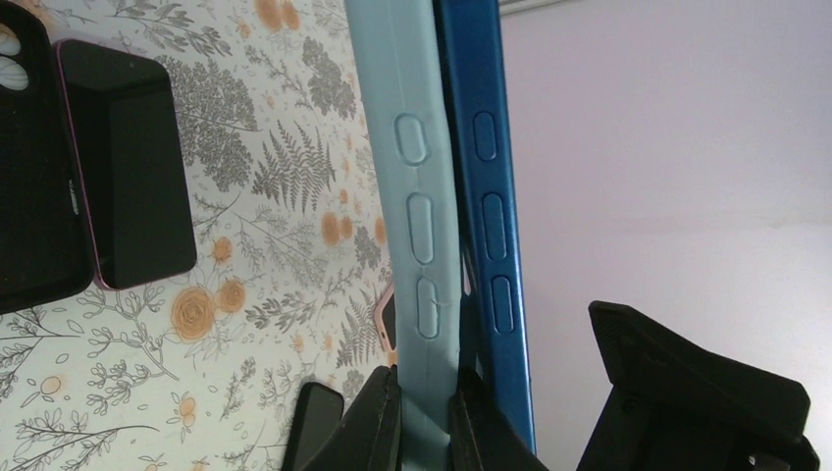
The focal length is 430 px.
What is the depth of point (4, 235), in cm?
20.5
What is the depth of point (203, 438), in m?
0.312
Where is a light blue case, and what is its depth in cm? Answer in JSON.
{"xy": [390, 24], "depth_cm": 6.0}
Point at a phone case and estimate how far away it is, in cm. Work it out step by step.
Location: (44, 235)
Edge pixels: (46, 32), (46, 301)
Span in the image = 301 - 32 = 269 px
True span ≈ 14.3 cm
Distance = focal length · true span / span in the image = 430 · 14.3 / 269 = 22.9 cm
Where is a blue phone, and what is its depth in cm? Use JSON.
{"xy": [478, 26], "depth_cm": 6.6}
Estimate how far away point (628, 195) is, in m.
0.725
